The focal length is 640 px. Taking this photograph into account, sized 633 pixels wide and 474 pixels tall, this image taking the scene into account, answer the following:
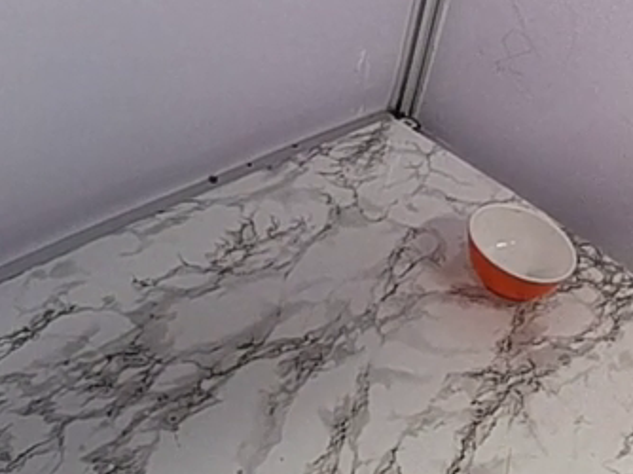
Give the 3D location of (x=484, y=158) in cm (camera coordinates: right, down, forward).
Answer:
(24.1, -11.3, 89.7)

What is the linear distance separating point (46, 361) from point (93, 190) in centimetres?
20.0

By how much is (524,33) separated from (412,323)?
0.431m

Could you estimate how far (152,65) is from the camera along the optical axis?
1.931ft

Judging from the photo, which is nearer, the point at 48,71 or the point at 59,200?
the point at 48,71

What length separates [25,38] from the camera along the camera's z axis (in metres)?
0.473

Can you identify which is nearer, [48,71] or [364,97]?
[48,71]

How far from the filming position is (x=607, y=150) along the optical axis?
2.475ft

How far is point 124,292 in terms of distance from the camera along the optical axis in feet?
1.830

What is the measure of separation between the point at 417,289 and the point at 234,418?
0.236m

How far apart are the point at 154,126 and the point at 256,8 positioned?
0.165m

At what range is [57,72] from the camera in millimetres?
514

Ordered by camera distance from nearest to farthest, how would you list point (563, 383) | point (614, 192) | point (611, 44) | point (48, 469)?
point (48, 469)
point (563, 383)
point (611, 44)
point (614, 192)

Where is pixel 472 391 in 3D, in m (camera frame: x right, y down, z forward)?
(0.138, 0.132, 0.536)

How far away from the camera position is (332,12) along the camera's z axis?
0.732 metres

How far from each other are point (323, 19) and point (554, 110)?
0.319 metres

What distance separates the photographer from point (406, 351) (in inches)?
21.99

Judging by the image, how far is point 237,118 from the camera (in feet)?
2.348

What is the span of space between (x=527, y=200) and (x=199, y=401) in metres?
0.573

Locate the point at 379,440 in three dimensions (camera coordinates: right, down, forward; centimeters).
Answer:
(5.2, 15.8, 48.3)

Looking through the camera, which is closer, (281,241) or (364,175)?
(281,241)

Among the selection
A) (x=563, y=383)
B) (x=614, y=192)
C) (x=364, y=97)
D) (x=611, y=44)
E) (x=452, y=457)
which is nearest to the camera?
(x=452, y=457)

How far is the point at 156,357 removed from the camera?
509 millimetres
